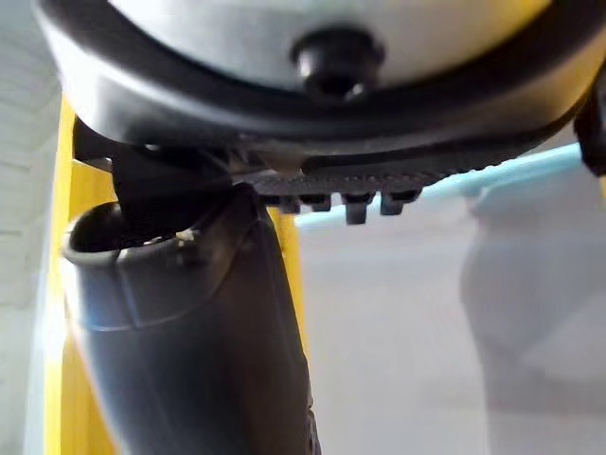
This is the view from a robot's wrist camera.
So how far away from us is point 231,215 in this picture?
Maybe 6.1 cm.
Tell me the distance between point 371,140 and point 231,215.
Best guess: 3.3 cm.
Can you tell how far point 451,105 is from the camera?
I'd say 5.7 cm.
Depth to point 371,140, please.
Estimated at 6.0 cm.
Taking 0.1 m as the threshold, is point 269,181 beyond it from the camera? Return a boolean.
false
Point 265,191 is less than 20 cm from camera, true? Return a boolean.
true
